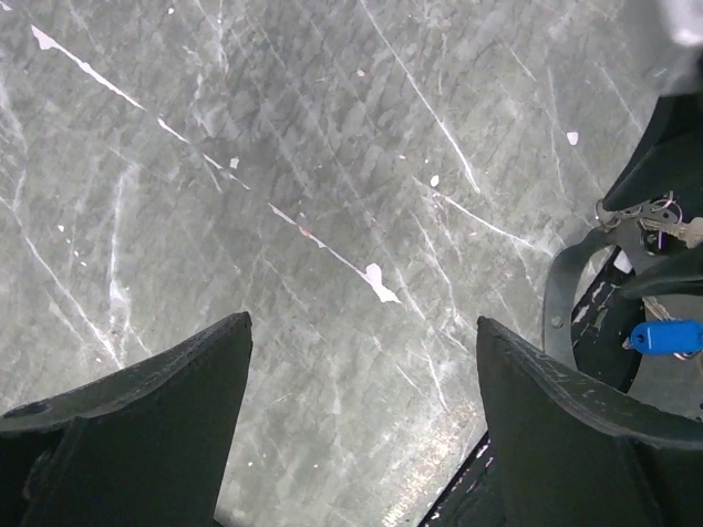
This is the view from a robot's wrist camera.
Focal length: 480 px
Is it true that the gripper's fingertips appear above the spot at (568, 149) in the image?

No

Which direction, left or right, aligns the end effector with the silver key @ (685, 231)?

Right

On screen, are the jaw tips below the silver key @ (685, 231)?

Yes

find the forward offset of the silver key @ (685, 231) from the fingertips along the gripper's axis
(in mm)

150 millimeters

